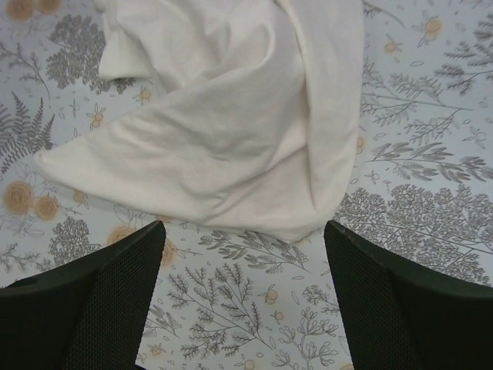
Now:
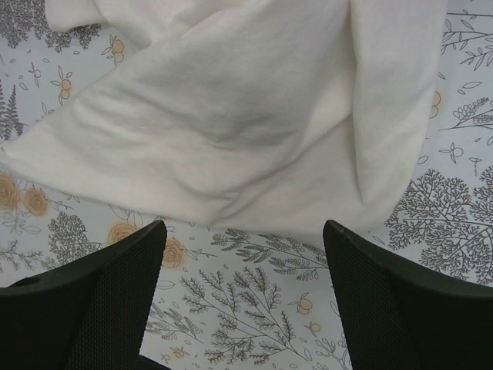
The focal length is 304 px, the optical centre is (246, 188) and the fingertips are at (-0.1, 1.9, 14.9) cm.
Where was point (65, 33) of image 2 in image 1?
[106, 82]
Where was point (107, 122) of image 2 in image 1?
[136, 138]
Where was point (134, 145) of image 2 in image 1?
[153, 156]
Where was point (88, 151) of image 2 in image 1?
[113, 161]
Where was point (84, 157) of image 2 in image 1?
[108, 166]
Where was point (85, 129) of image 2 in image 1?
[116, 143]
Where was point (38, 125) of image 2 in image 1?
[75, 139]
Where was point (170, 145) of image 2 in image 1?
[181, 157]
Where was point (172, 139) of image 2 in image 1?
[184, 152]
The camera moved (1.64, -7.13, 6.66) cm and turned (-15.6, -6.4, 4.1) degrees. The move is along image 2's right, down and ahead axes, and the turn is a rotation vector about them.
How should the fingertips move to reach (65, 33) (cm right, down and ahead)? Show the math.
Match in image 1: (106, 82)
Lens distortion: small
Without the rotation = (106, 82) rotated by (15.6, 6.4, -4.1) degrees = (118, -4)
Disparity in x = 118 - 65 = 53 px
Pixels from centre = 118 - 246 = -128 px
Depth = (focal length · move right - pixels from centre · move ahead) / disparity = (304 · 1.64 - (-128) · 6.66) / 53 = (498.56 - (-852.48)) / 53 = 1351.04 / 53 = 25.5 cm
Right of the camera ≈ -15.5 cm
Down from the camera ≈ -13.2 cm
Offset = (right, down, depth) - fingertips = (-15.5, -13.2, 25.5) - (-0.1, 1.9, 14.9) = (-15.4, -15.1, 10.6) cm
Between the fingers? no
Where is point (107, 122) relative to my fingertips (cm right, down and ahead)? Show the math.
Match in image 1: (136, 138)
Lens distortion: small
Without the rotation = (136, 138) rotated by (15.6, 6.4, -4.1) degrees = (159, 58)
Disparity in y = 58 - 122 = -64 px
Pixels from centre = 58 - 188 = -130 px
Depth = (focal length · move down - pixels from centre · move ahead) / disparity = (304 · (-7.13) - (-130) · 6.66) / (-64) = (-2167.52 - (-865.8)) / (-64) = -1301.72 / (-64) = 20.3 cm
Right of the camera = (x - centre x) · depth / focal length = (107 - 246) · 20.3 / 304 = -9.3 cm
Down from the camera = (y - centre y) · depth / focal length = (122 - 188) · 20.3 / 304 = -4.4 cm
Offset = (right, down, depth) - fingertips = (-9.3, -4.4, 20.3) - (-0.1, 1.9, 14.9) = (-9.2, -6.3, 5.4) cm
Between the fingers? no
